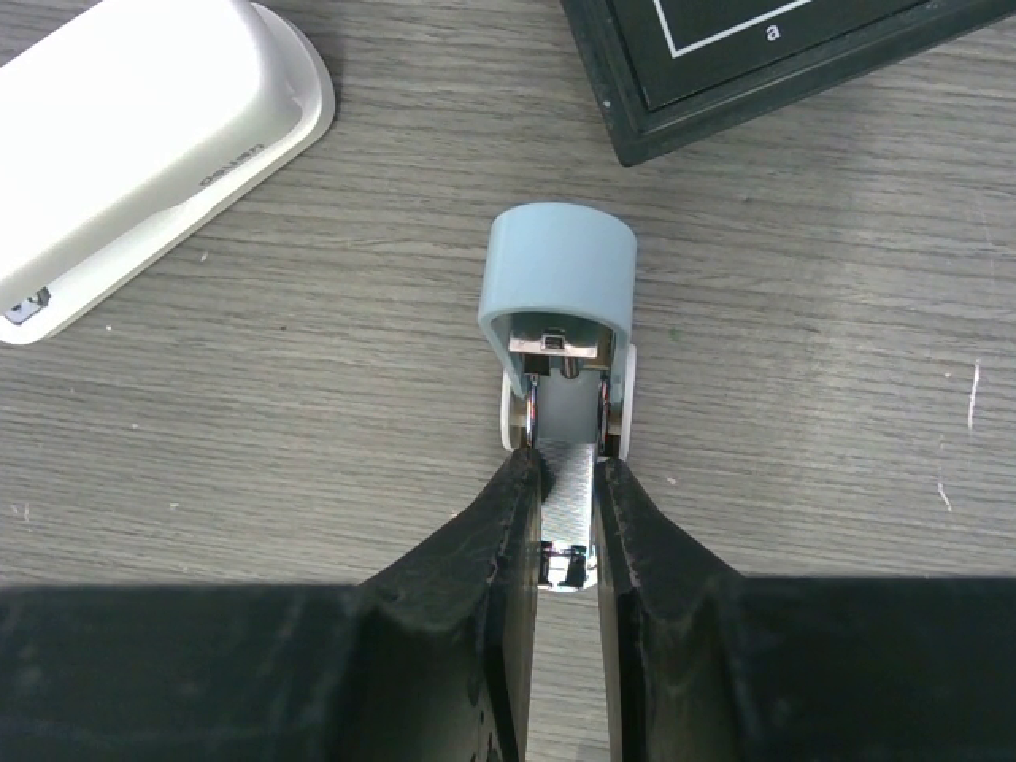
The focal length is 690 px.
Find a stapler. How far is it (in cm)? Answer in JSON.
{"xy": [115, 135], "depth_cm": 11.8}
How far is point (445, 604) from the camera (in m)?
0.071
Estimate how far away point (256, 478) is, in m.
0.179
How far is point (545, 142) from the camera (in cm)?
15.1
